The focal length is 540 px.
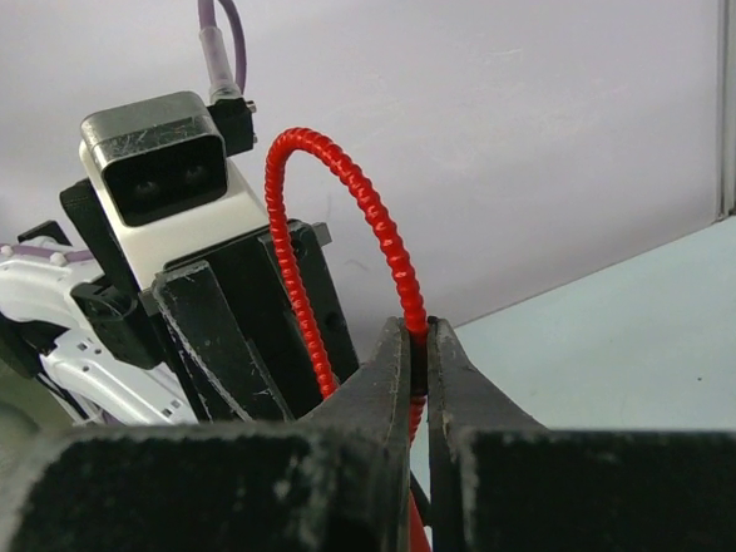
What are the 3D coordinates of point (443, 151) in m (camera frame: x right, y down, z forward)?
(0.103, -0.168, 0.718)

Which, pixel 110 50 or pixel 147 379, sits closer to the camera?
pixel 147 379

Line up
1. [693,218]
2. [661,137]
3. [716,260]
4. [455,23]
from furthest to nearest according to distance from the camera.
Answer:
[693,218]
[661,137]
[716,260]
[455,23]

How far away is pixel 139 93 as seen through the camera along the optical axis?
625mm

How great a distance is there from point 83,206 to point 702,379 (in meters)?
0.59

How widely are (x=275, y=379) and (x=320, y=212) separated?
52.0cm

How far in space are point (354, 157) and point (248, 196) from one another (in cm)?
48.9

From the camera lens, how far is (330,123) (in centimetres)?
67.8

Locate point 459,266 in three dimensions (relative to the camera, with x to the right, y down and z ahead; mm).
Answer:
(140, -14, 804)

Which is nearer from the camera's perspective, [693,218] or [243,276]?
[243,276]

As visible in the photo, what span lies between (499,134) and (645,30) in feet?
0.79

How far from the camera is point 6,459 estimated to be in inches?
28.29

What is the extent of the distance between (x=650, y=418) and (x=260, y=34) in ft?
1.96

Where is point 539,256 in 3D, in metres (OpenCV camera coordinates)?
(0.270, -0.030, 0.822)

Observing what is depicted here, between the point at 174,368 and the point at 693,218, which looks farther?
the point at 693,218

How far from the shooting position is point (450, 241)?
0.78 metres

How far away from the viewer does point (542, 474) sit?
0.03 meters

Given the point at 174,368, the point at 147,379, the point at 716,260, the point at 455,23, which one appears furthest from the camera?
the point at 716,260

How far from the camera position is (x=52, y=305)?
0.43m

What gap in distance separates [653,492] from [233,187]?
0.21m

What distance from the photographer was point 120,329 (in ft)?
1.08

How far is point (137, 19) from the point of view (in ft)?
1.95

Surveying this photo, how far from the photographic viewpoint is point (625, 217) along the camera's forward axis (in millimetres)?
816
